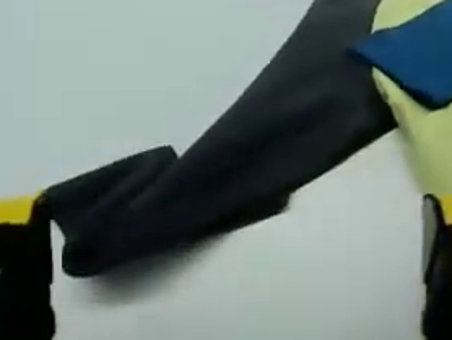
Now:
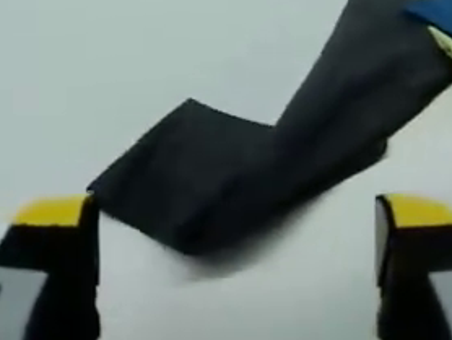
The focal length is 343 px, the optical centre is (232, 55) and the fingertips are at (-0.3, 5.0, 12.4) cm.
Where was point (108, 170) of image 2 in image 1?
[72, 179]
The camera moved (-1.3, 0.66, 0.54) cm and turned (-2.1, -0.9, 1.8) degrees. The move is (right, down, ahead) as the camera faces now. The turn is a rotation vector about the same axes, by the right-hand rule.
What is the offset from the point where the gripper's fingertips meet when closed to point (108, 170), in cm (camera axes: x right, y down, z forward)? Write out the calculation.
In image 1: (72, 179)
Lens distortion: too large to triangulate
Depth by eye ≈ 18.8 cm
Right of the camera ≈ -7.5 cm
Down from the camera ≈ 6.9 cm
Offset = (right, down, depth) - fingertips = (-7.5, 6.9, 18.8) - (-0.3, 5.0, 12.4) = (-7.2, 1.9, 6.4) cm
Between the fingers? no
